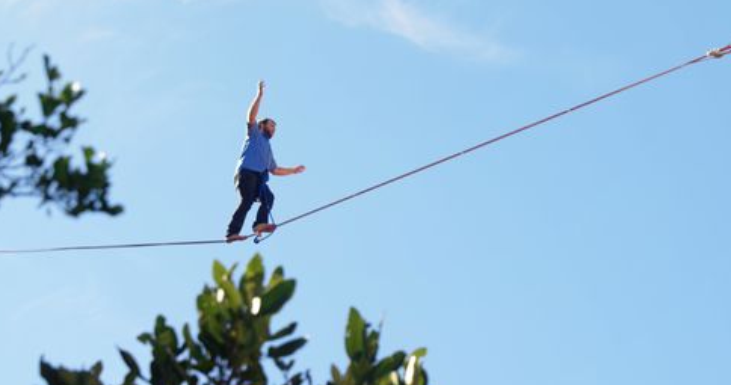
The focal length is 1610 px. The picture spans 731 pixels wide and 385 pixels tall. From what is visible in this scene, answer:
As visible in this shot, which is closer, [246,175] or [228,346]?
[228,346]

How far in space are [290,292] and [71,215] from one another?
1575mm

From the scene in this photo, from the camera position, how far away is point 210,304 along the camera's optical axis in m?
10.8

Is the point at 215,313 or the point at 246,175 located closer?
the point at 215,313

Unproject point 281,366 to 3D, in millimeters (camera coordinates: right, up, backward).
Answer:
(-565, -1171, -10888)

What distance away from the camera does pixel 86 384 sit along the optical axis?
397 inches

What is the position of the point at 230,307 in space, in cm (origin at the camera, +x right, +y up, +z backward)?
(-91, -77, -1084)

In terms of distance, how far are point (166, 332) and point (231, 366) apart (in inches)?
19.5

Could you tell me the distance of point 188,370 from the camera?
35.6 ft

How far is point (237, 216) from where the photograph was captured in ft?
75.6

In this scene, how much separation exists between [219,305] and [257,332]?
0.33 meters

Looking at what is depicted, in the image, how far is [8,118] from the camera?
1005cm

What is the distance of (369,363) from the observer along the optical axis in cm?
1083

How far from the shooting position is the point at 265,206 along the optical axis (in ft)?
76.0

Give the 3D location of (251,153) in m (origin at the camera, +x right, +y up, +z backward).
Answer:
(-1.63, 0.56, -23.12)

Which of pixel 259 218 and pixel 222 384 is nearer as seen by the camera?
pixel 222 384

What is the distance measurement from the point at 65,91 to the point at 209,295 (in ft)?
5.56

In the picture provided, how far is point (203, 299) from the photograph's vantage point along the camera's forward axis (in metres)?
10.8

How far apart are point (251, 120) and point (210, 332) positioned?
41.9ft

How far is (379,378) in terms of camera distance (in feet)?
35.5

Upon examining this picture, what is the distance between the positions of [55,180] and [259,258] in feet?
5.08
